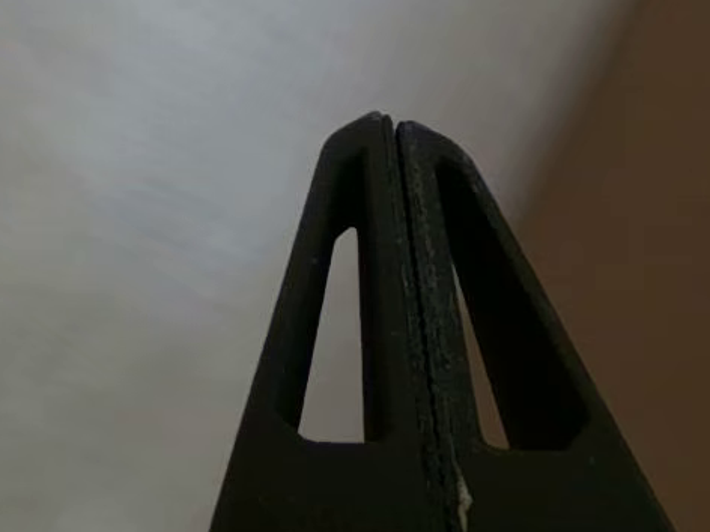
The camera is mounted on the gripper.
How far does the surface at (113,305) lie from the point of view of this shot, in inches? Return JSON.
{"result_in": 9.5}
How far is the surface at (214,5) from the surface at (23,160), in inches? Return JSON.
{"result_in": 2.2}
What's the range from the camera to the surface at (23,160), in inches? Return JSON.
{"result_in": 8.5}
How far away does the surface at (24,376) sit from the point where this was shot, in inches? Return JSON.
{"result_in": 9.4}
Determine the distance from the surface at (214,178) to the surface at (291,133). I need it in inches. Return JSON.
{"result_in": 0.9}
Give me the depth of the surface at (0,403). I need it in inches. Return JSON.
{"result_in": 9.4}
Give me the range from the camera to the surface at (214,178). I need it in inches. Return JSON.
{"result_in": 9.5}
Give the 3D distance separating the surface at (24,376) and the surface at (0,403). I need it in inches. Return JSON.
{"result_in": 0.3}
